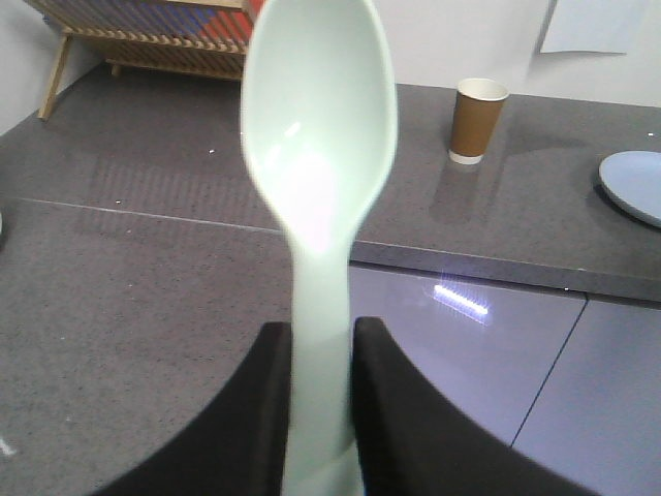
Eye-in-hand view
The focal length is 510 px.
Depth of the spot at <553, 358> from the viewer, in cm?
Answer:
About 84 centimeters.
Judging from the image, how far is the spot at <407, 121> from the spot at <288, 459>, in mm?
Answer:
Best guess: 994 millimeters.
